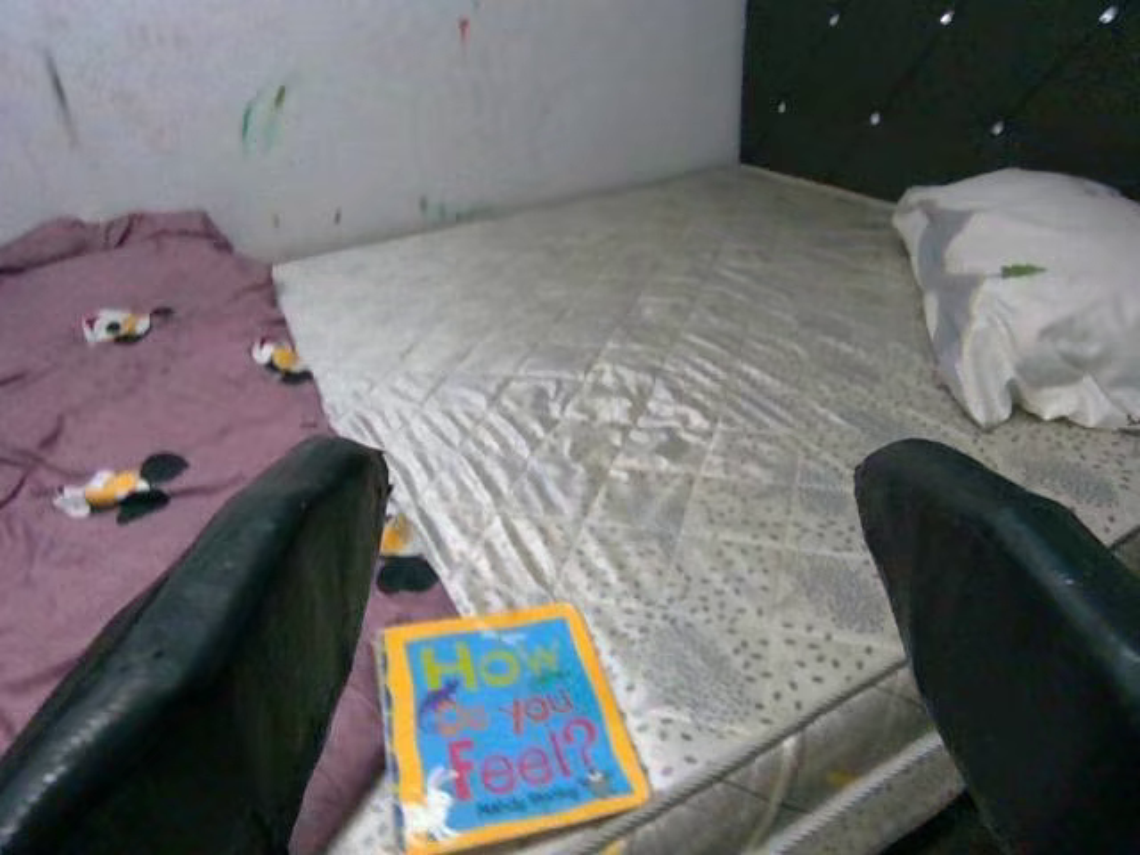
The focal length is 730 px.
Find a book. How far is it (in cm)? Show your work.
Location: (506, 725)
Edges: (389, 745), (619, 713)
Apparent size = sqrt((619 - 389)**2 + (745 - 713)**2) = 232 px
True size ~ 15.9 cm
Distance from the camera = focal length * true size / apparent size = 730 * 15.9 / 232 = 50.0 cm
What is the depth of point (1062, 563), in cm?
6.7
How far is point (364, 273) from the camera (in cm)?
135.1
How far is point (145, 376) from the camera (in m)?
0.969
